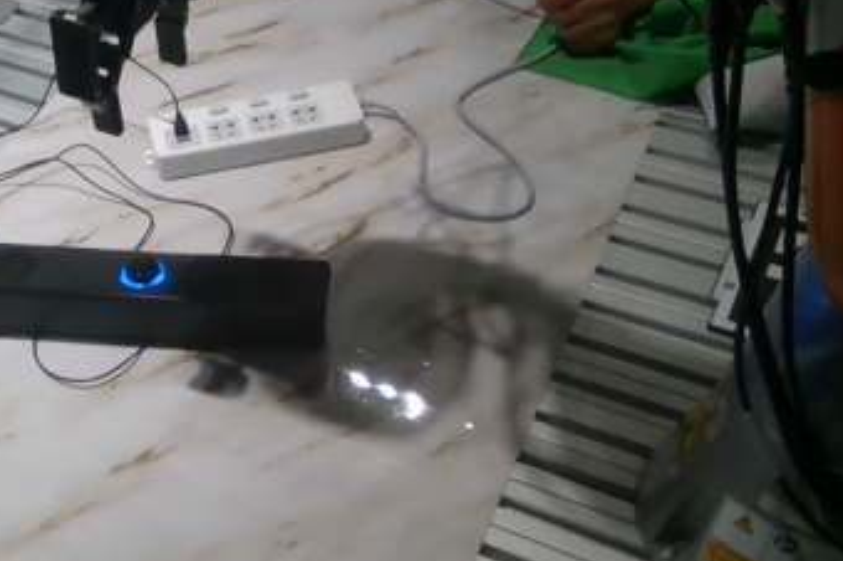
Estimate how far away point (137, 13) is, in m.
0.765
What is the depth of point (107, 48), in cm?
76.9
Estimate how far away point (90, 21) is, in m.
0.730
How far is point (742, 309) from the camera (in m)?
0.720
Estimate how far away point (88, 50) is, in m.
0.738
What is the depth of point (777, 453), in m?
0.689
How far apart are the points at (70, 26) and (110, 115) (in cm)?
8.1
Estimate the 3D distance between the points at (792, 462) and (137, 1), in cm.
50.7
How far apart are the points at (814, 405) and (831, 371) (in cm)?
2.3
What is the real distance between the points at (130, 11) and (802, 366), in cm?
48.0
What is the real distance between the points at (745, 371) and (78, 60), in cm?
46.6
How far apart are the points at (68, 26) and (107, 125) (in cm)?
8.6
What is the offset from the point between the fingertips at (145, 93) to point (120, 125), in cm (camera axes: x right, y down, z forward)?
-1.2, 3.1, -3.8
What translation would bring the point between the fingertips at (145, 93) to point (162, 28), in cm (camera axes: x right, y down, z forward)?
1.2, -4.9, 0.7
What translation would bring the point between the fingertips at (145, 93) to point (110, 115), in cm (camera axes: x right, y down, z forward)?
-1.8, 2.5, -4.6
